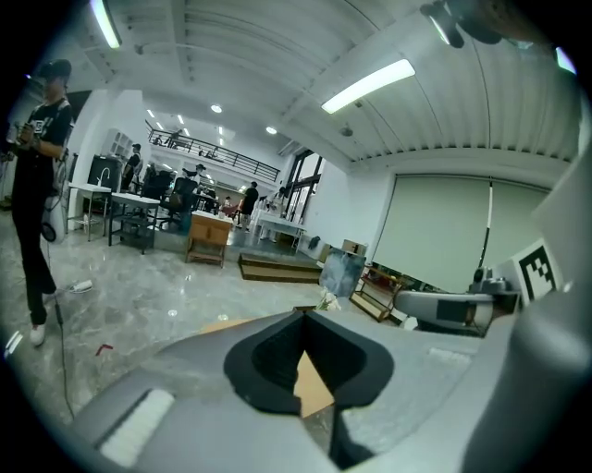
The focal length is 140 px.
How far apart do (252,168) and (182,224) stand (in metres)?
4.54

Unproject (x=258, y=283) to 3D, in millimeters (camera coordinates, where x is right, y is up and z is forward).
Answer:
(-580, -623, 1907)

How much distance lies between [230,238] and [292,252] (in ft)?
4.53

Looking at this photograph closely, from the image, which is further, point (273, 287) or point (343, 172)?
point (343, 172)

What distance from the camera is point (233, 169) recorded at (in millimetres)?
5474

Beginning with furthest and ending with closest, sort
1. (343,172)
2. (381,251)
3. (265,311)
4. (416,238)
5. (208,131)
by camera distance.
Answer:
1. (208,131)
2. (343,172)
3. (381,251)
4. (416,238)
5. (265,311)

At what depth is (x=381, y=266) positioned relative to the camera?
7.342 ft

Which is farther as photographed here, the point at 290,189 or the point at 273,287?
the point at 290,189

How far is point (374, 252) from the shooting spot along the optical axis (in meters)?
2.35

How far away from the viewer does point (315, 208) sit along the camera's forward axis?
3.75 metres

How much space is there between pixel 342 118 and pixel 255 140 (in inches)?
203.21

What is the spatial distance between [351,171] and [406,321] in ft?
9.80

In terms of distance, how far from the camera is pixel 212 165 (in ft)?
16.97

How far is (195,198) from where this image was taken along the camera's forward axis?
2.56 meters

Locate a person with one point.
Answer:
[36, 184]

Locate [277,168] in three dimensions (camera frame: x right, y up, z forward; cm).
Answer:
(-99.2, 334.2, 608.8)

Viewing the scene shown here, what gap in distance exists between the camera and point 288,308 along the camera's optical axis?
153.3 centimetres

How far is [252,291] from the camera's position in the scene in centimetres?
164.9
